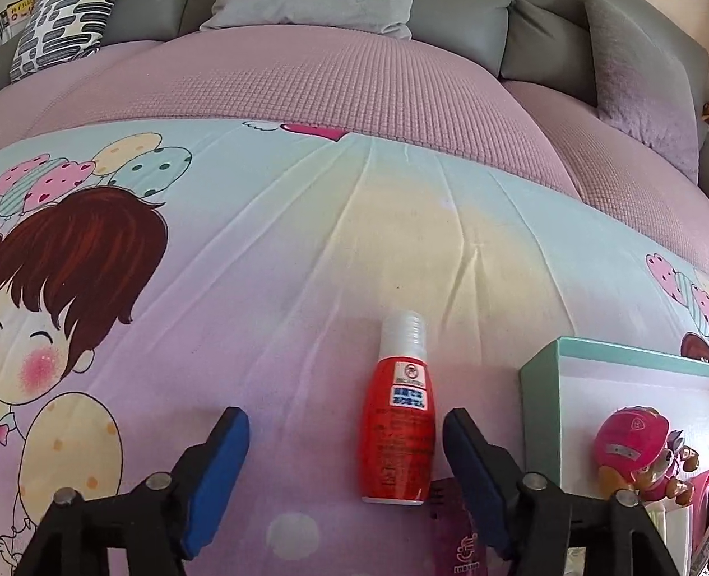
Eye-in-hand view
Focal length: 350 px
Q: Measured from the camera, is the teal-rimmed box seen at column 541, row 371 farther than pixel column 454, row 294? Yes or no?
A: no
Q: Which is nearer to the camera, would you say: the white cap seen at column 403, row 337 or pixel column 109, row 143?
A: The white cap seen at column 403, row 337 is nearer.
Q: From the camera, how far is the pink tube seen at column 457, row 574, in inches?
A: 3.3 inches.
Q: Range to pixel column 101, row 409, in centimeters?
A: Estimated at 10.5 centimeters.
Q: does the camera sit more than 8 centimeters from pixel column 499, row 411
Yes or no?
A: yes
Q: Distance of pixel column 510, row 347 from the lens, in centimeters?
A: Somewhere near 15.2 centimeters.
